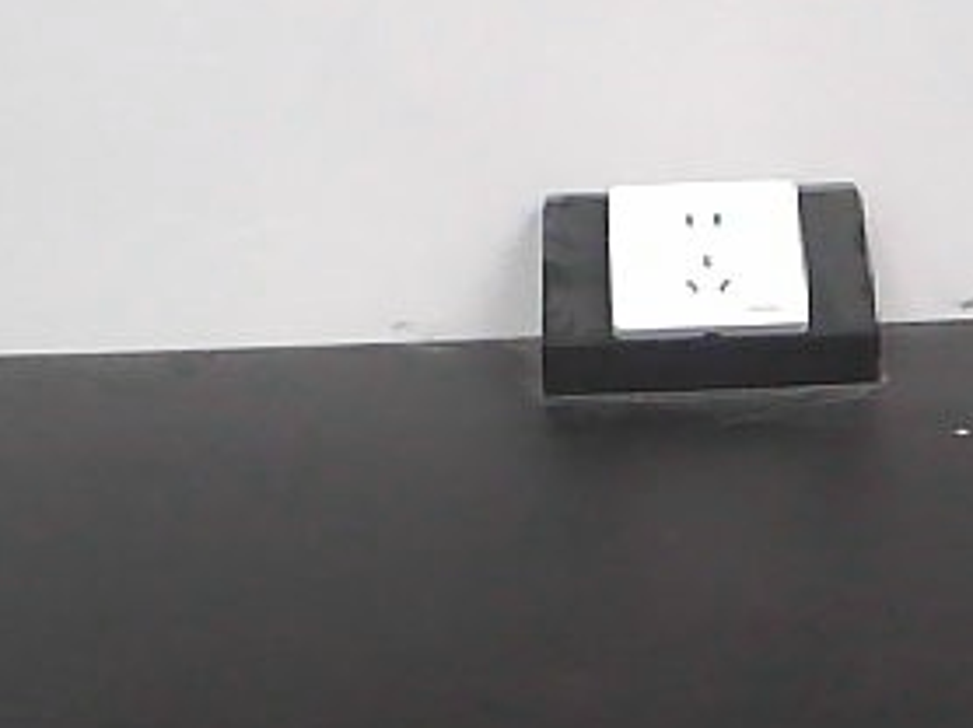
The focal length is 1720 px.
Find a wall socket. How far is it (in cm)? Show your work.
Pixel: (708, 257)
Opposite edges: (609, 263), (802, 255)
Apparent size = √((802 - 609)² + (263 - 255)²) = 193 px
True size ≈ 8.5 cm
Depth = focal length · true size / apparent size = 1720 · 8.5 / 193 = 75.8 cm
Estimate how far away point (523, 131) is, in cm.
79.2
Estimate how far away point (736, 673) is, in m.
0.519
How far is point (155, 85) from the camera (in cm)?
78.0
